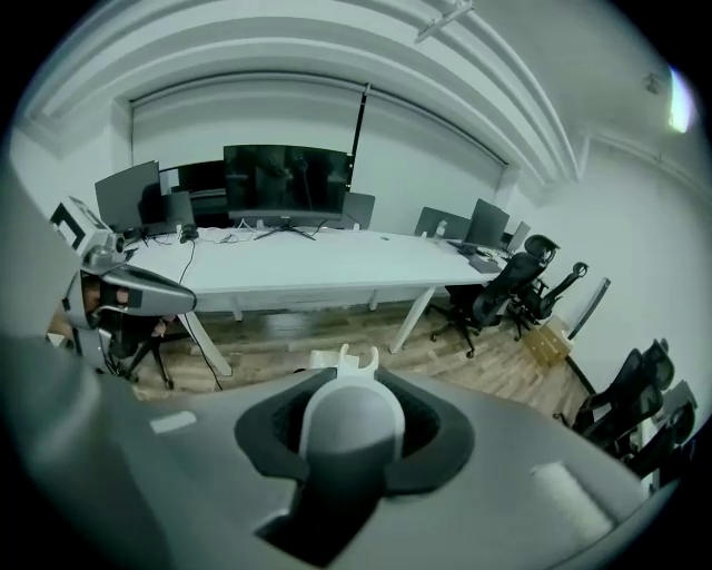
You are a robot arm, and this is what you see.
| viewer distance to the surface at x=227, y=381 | 0.83 m |
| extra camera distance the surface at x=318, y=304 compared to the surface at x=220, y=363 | 0.71 m |
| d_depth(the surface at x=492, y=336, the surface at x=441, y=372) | 0.40 m |
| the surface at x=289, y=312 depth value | 1.42 m |
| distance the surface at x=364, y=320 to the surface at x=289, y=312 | 0.67 m |
